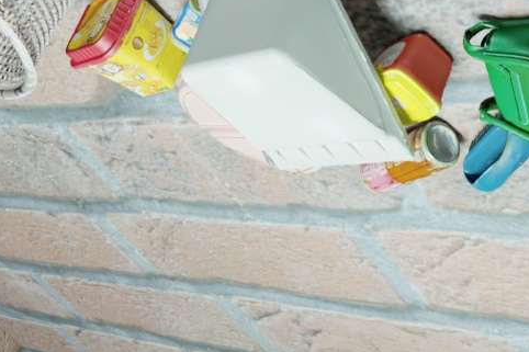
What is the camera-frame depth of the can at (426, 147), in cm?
123.4
